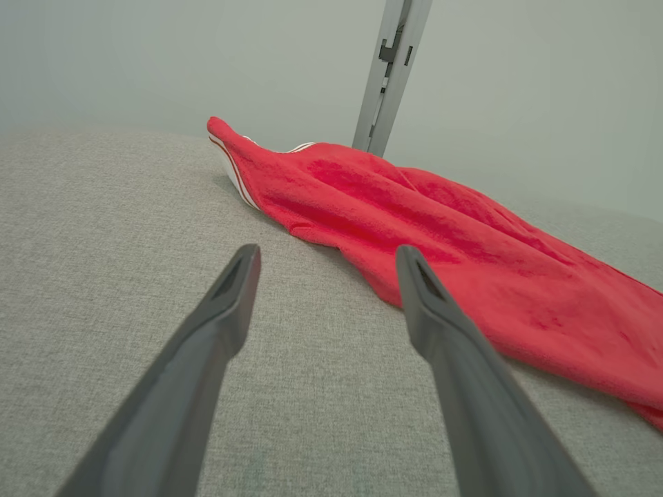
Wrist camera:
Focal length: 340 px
[request] Okay, the point at 519,41 versus the point at 602,366: which one's closer to the camera?
A) the point at 519,41
B) the point at 602,366
[reply] B)
[request] Can you tell me whether the point at 362,306 or the point at 406,72 is closer to the camera?
A) the point at 406,72
B) the point at 362,306
[reply] B)
[request] Which lies at the greater depth: the point at 625,238 or the point at 304,419?
A) the point at 625,238
B) the point at 304,419
[reply] A)
[request] Estimate, in the real 3D scene, the distance from the point at 318,446 to the point at 362,306.
A) 27 millimeters
B) 94 millimeters
C) 51 millimeters
[reply] B)
[request] Compute the norm of the vector from the point at 602,366 to the point at 304,419.
A) 185 millimeters
B) 53 millimeters
C) 99 millimeters
[reply] A)
[request] What's the camera's distance to the point at 318,446?
A) 334 millimeters
B) 165 millimeters
[reply] B)
